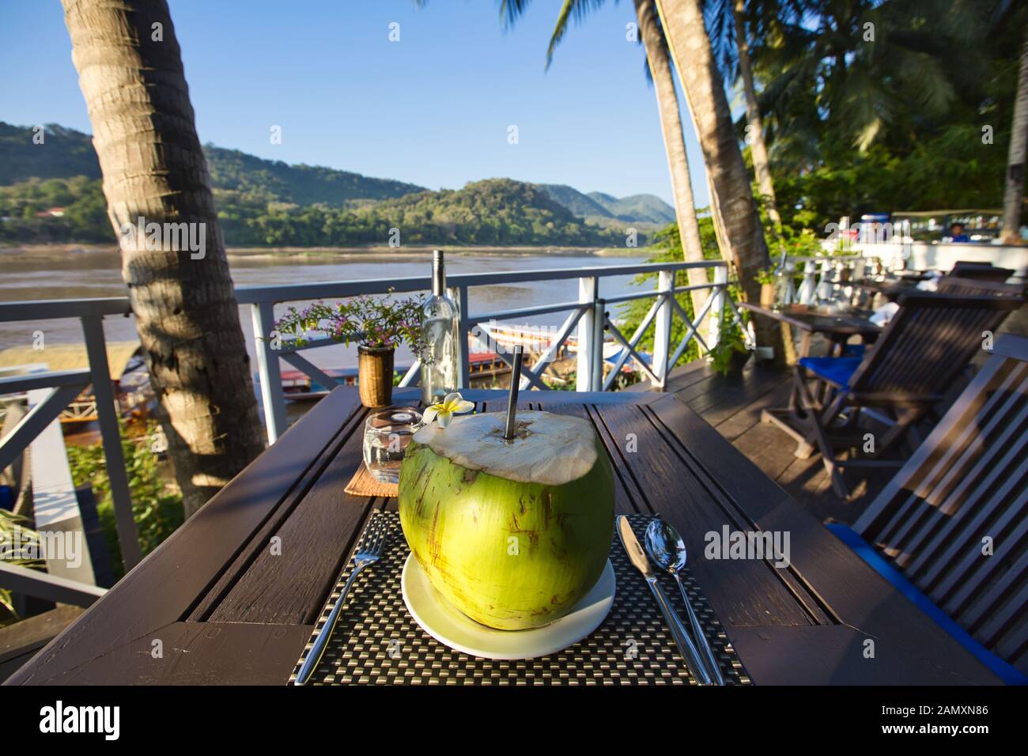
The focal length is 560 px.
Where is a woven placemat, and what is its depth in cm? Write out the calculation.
Location: (585, 663)
Edges: (314, 635), (730, 644)
Size in pixels = √((730 - 314)² + (644 - 635)²) = 416 px
Real size ≈ 36.3 cm
Depth = focal length × real size / size in pixels = 560 × 36.3 / 416 = 48.9 cm
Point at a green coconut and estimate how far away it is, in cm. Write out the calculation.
Location: (510, 514)
Edges: (420, 430), (588, 591)
Size in pixels = √((588 - 420)² + (591 - 430)²) = 233 px
Real size ≈ 17.9 cm
Depth = focal length × real size / size in pixels = 560 × 17.9 / 233 = 43.0 cm
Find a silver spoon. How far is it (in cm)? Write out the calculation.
Location: (674, 563)
Edges: (654, 519), (719, 684)
Size in pixels = √((719 - 654)² + (684 - 519)²) = 177 px
Real size ≈ 19.8 cm
Depth = focal length × real size / size in pixels = 560 × 19.8 / 177 = 62.6 cm
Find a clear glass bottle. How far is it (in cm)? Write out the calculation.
Location: (438, 338)
Edges: (434, 403), (440, 251)
Size in pixels = √((440 - 434)² + (403 - 251)²) = 152 px
Real size ≈ 31.2 cm
Depth = focal length × real size / size in pixels = 560 × 31.2 / 152 = 114.9 cm
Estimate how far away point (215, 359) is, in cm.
165.3
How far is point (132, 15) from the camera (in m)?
1.484
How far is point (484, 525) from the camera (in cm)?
41.5
